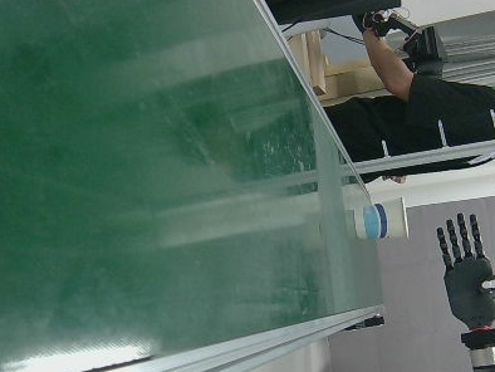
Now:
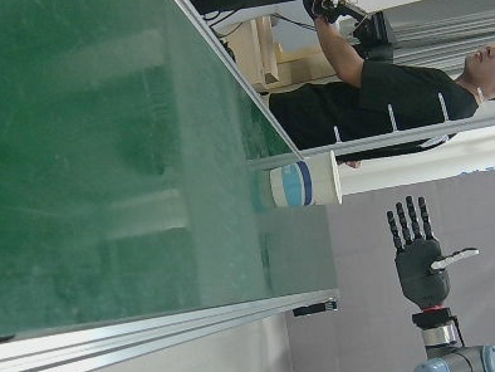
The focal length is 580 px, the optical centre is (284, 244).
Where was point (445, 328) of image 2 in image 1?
[494, 349]
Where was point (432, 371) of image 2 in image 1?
out of view
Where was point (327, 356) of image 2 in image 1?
[368, 371]
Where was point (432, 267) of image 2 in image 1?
[483, 286]
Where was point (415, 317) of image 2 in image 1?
[464, 337]
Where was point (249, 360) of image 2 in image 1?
out of view
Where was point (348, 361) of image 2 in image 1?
out of view
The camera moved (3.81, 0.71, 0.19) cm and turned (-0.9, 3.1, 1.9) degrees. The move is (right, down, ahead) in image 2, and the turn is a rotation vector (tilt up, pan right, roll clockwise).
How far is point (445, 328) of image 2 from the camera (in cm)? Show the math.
Same point in image 1: (494, 349)
Lens distortion: small
With the camera's turn undone = (494, 349) rotated by (0.9, -3.1, -1.9) degrees = (462, 331)
Disparity in x = 462 − 445 = 17 px
Pixels from centre = 462 − 284 = 178 px
Depth = (focal length × move right − pixels from centre × move ahead) / disparity = (580 × 3.81 − 178 × 0.19) / 17 = (2209.8 − 33.82) / 17 = 2175.98 / 17 = 128.0 cm
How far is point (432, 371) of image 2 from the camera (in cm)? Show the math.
Same point in image 1: out of view, so can't triangulate
Depth ≈ 114.6 cm
